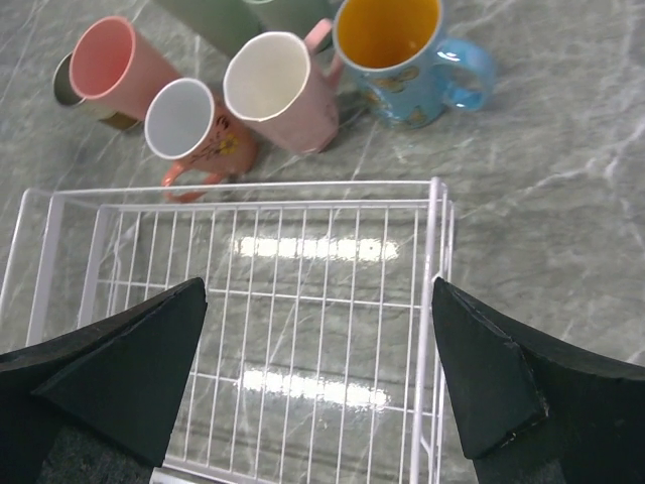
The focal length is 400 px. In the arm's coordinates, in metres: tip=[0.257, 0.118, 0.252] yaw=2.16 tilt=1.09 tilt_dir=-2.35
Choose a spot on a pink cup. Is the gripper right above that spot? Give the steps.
Pink cup: pixel (104, 61)
Spot straight below the gripper: (421, 301)
Offset right in the picture ≈ -0.308 m
Offset up in the picture ≈ 0.255 m
Picture right, in the arm's axes = (cos(yaw), sin(yaw)) = (cos(2.16), sin(2.16)) = (-0.556, 0.831)
Picture up, in the arm's axes = (-sin(yaw), cos(yaw)) = (-0.831, -0.556)
Move = offset right · picture right + offset up · picture up = -0.308 · (-0.556, 0.831) + 0.255 · (-0.831, -0.556) = (-0.041, -0.398) m
New position = tip + move = (0.257, 0.118) + (-0.041, -0.398) = (0.216, -0.280) m
Distance to move = √((-0.041)² + (-0.398)²) = 0.400 m
Lined up (within 0.02 m)? 0.400 ≥ 0.02, so no
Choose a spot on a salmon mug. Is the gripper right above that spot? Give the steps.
Salmon mug: pixel (191, 130)
Spot straight below the gripper: (421, 301)
Offset right in the picture ≈ -0.222 m
Offset up in the picture ≈ 0.179 m
Picture right, in the arm's axes = (cos(yaw), sin(yaw)) = (cos(2.16), sin(2.16)) = (-0.556, 0.831)
Picture up, in the arm's axes = (-sin(yaw), cos(yaw)) = (-0.831, -0.556)
Move = offset right · picture right + offset up · picture up = -0.222 · (-0.556, 0.831) + 0.179 · (-0.831, -0.556) = (-0.025, -0.284) m
New position = tip + move = (0.257, 0.118) + (-0.025, -0.284) = (0.232, -0.166) m
Distance to move = √((-0.025)² + (-0.284)²) = 0.285 m
Lined up (within 0.02 m)? 0.285 ≥ 0.02, so no
